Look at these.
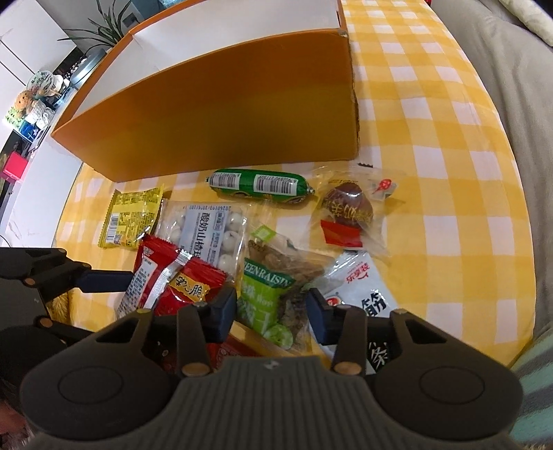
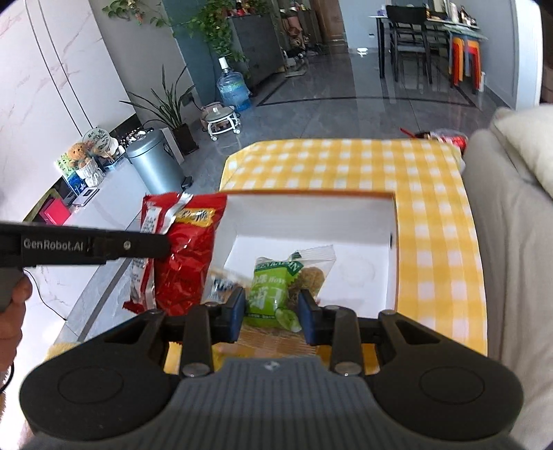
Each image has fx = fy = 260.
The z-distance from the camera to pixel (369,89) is 2.047 metres.
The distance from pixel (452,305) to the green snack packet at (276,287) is 0.318 metres.
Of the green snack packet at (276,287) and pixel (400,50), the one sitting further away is pixel (400,50).
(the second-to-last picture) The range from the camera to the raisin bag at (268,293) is 0.128 metres.
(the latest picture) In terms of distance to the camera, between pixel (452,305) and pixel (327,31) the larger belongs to pixel (327,31).
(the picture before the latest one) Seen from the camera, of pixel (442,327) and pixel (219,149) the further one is pixel (219,149).
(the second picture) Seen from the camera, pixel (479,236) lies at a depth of 0.539 metres.
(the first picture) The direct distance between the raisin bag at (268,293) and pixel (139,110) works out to 0.160 metres.
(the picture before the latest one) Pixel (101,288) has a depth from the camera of 0.163 metres.
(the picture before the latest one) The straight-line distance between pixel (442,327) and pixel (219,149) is 0.213 metres.
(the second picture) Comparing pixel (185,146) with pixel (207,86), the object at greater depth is pixel (207,86).
